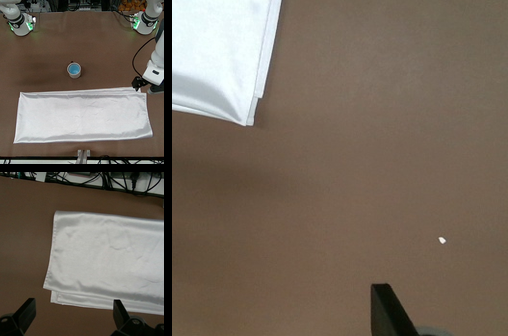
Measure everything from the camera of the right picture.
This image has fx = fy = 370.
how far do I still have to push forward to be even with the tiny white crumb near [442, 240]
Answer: 34.3 centimeters
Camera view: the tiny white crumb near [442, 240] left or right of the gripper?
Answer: right
